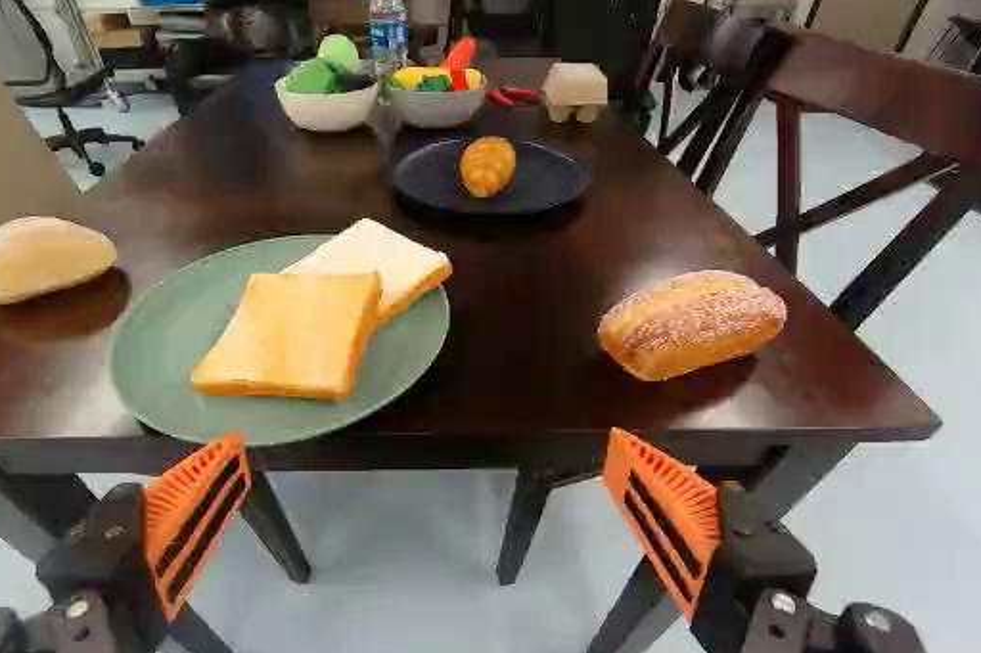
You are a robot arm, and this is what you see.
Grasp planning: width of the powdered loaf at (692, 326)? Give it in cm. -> Around 6.5 cm
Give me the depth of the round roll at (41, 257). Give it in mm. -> Around 368 mm
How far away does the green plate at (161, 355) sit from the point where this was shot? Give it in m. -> Around 0.325 m
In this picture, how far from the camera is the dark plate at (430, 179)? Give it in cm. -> Around 58.3 cm
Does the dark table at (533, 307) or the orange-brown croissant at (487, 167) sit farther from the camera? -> The orange-brown croissant
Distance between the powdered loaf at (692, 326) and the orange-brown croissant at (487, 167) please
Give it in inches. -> Around 12.7 in
